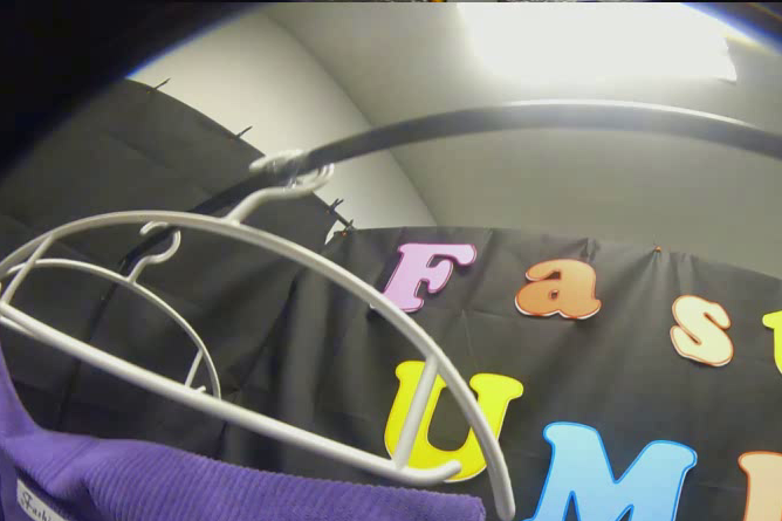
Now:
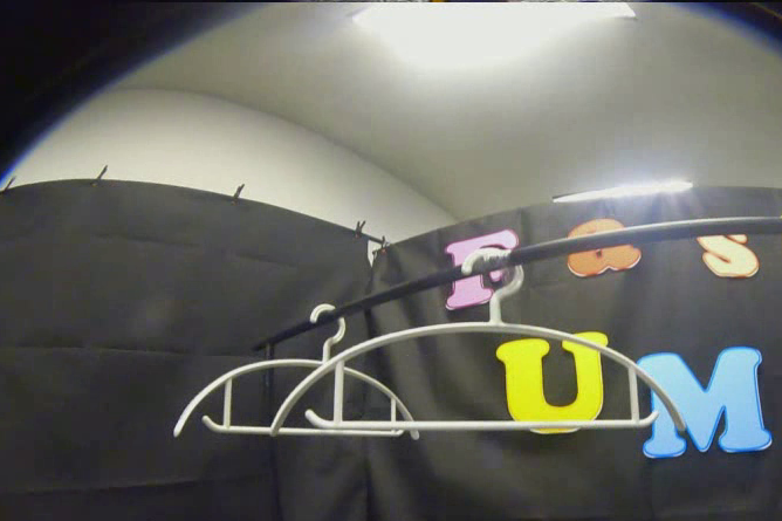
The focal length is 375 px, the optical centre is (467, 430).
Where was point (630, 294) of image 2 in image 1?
[570, 349]
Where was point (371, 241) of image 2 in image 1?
[338, 221]
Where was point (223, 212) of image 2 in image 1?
[216, 146]
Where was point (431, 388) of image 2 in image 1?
[315, 388]
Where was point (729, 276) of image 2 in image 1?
[693, 360]
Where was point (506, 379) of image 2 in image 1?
[394, 401]
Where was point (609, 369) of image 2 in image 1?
[508, 423]
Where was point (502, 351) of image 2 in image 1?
[403, 369]
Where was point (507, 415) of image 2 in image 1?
[379, 442]
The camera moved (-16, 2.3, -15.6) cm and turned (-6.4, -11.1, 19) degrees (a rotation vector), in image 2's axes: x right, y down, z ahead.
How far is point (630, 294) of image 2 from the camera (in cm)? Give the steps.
Match in image 1: (570, 349)
Lens distortion: too large to triangulate
Depth by eye ≈ 92.9 cm
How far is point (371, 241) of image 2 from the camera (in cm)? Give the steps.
Match in image 1: (338, 221)
Lens distortion: too large to triangulate
Depth by eye ≈ 138.0 cm
